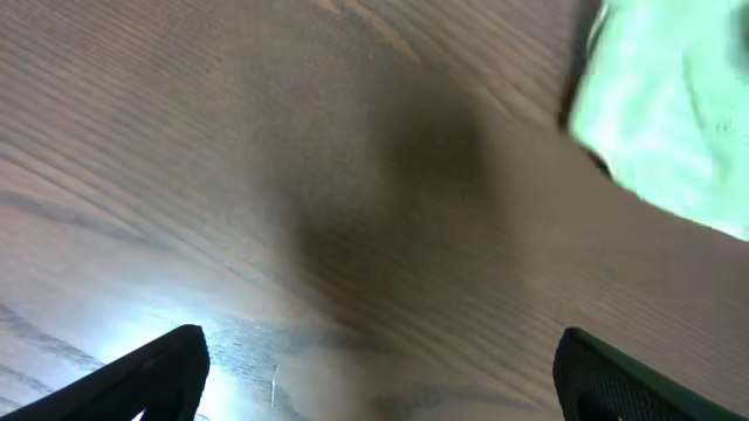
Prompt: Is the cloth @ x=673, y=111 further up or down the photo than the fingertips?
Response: up

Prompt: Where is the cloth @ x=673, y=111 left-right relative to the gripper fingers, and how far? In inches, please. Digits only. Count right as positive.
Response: 9.5

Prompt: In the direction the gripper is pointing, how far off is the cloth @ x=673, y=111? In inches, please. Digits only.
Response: 9.5

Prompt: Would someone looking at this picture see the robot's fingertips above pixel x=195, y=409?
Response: yes

